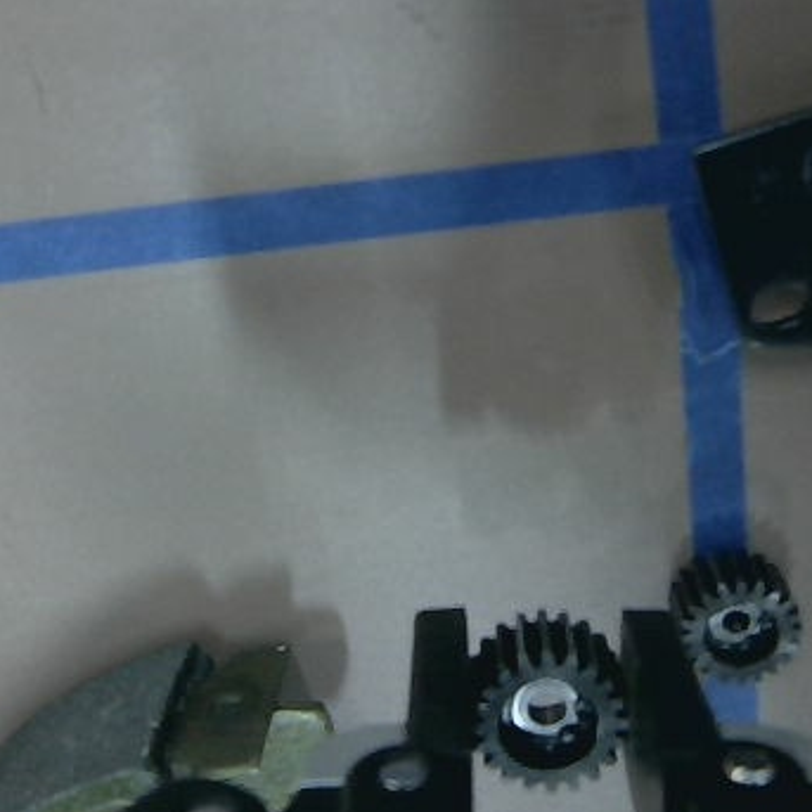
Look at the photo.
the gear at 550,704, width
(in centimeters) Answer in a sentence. The span of the gear at 550,704 from edge to edge is 1.7 cm.
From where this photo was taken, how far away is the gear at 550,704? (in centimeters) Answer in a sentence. The depth of the gear at 550,704 is 14.0 cm.
